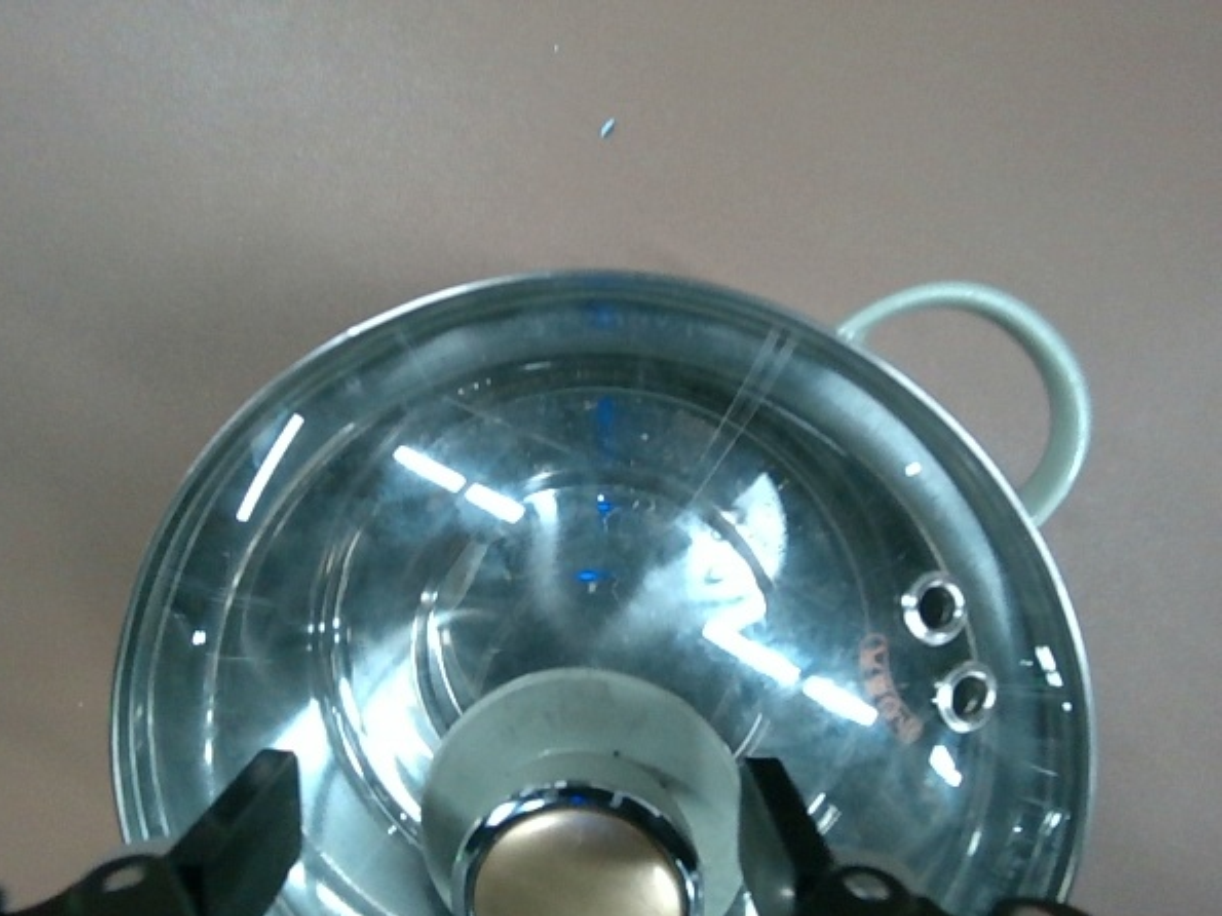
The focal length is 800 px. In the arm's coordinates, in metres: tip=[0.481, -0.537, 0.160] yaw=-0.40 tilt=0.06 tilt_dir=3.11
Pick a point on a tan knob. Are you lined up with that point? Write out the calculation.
Tan knob: at (582, 886)
Spot straight below the gripper: (521, 802)
Offset right in the picture ~ 0.014 m
Offset up in the picture ~ -0.004 m
Picture right, in the arm's axes = (cos(yaw), sin(yaw)) = (cos(-0.40), sin(-0.40)) = (0.921, -0.389)
Picture up, in the arm's axes = (-sin(yaw), cos(yaw)) = (0.389, 0.921)
Move = offset right * picture right + offset up * picture up = 0.014 * (0.921, -0.389) + (-0.004) * (0.389, 0.921) = (0.011, -0.009) m
Target = tip + move = (0.481, -0.537) + (0.011, -0.009) = (0.492, -0.546) m
Length of the move = sqrt(0.011**2 + (-0.009)**2) = 0.014 m
Lined up (within 0.02 m)? 0.014 < 0.02, so yes
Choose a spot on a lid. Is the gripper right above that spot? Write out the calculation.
Lid: at (586, 555)
Spot straight below the gripper: (521, 802)
Offset right in the picture ~ 0.010 m
Offset up in the picture ~ 0.033 m
Picture right, in the arm's axes = (cos(yaw), sin(yaw)) = (cos(-0.40), sin(-0.40)) = (0.921, -0.389)
Picture up, in the arm's axes = (-sin(yaw), cos(yaw)) = (0.389, 0.921)
Move = offset right * picture right + offset up * picture up = 0.010 * (0.921, -0.389) + 0.033 * (0.389, 0.921) = (0.022, 0.027) m
Target = tip + move = (0.481, -0.537) + (0.022, 0.027) = (0.503, -0.510) m
Length of the move = sqrt(0.022**2 + 0.027**2) = 0.035 m
Lined up (within 0.02 m)? 0.035 >= 0.02, so no
